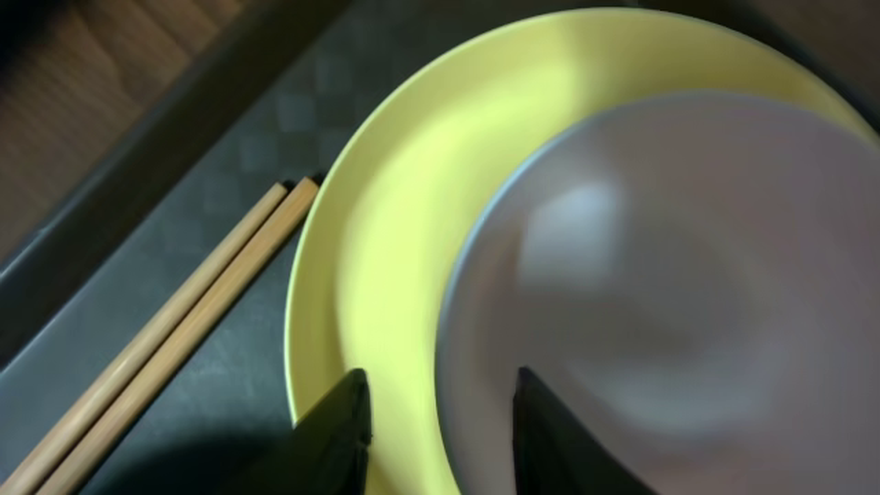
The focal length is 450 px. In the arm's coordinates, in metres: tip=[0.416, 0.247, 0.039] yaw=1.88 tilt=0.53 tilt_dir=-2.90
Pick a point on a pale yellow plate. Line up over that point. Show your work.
Pale yellow plate: at (572, 62)
Going straight down, the gripper lands at: (430, 373)
Gap right in the image ~ 0.043 m
Gap up in the image ~ 0.096 m
Image right, in the arm's axes = (cos(yaw), sin(yaw)) = (cos(1.88), sin(1.88)) = (-0.304, 0.953)
Image up, in the arm's axes = (-sin(yaw), cos(yaw)) = (-0.953, -0.304)
Move = gap right * image right + gap up * image up = 0.043 * (-0.304, 0.953) + 0.096 * (-0.953, -0.304) = (-0.105, 0.012) m
Goal = tip + move = (0.416, 0.247) + (-0.105, 0.012) = (0.311, 0.259) m
Distance to move = sqrt((-0.105)**2 + 0.012**2) = 0.106 m
Lined up before the move (within 0.02 m)? 0.106 >= 0.02, so no
